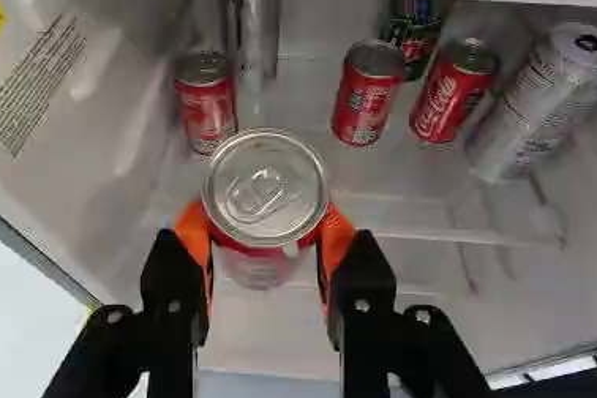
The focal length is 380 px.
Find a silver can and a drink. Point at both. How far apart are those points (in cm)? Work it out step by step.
Silver can: pixel (575, 63), depth ≈ 27.3 cm
Drink: pixel (204, 82), depth ≈ 34.4 cm
Gap in the image plane ≈ 28.1 cm
Depth gap = 34.4 − 27.3 = 7.1 cm
Straight-line distance = √(gap in the image plane² + depth gap²) = √(28.1² + 7.1²) = 29.0 cm
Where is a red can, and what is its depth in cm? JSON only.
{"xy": [463, 68], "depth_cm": 34.8}
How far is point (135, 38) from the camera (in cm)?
29.3
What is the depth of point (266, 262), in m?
0.176
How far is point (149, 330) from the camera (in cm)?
12.3
